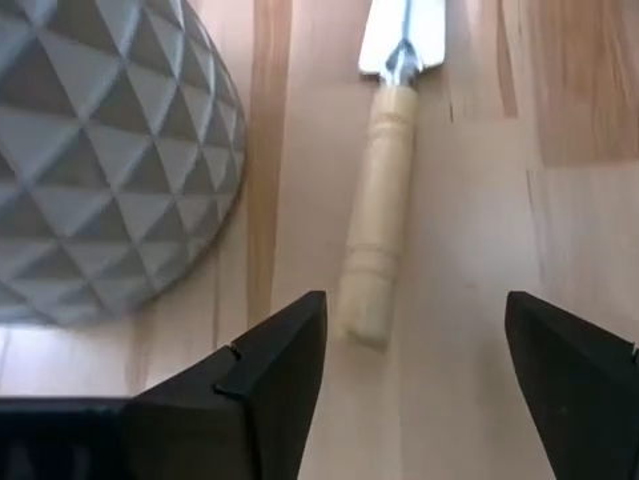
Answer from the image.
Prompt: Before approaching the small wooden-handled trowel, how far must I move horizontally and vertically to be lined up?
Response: left: 0.0 cm, then up: 7.6 cm

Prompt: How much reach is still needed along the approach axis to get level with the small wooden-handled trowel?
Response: 9.3 cm

